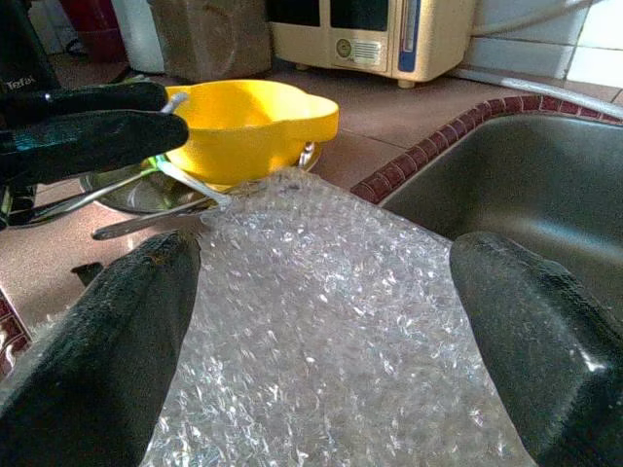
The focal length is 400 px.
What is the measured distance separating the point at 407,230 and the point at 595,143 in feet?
1.03

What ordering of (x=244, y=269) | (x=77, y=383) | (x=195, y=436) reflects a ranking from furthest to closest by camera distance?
1. (x=244, y=269)
2. (x=195, y=436)
3. (x=77, y=383)

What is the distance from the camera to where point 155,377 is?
0.235 feet

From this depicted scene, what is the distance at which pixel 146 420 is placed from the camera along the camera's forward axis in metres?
0.07

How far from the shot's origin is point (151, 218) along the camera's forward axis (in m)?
0.22

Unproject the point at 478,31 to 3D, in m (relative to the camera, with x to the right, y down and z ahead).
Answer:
(0.204, -0.235, 0.468)

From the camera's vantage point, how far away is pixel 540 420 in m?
0.07

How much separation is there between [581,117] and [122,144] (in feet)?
1.32

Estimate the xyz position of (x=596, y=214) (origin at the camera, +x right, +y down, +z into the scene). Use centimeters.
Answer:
(29.1, -1.2, 39.2)

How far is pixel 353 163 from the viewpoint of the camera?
0.31 metres

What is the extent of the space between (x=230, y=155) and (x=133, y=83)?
0.07 metres

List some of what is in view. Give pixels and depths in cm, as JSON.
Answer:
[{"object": "bubble wrap sheet", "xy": [330, 322], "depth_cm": 14.1}]

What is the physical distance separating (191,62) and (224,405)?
0.43m

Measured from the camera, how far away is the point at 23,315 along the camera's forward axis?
0.19 m

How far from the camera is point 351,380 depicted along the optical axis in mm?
123

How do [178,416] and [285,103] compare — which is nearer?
[178,416]

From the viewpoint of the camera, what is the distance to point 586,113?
1.219 feet

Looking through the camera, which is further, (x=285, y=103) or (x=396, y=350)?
(x=285, y=103)
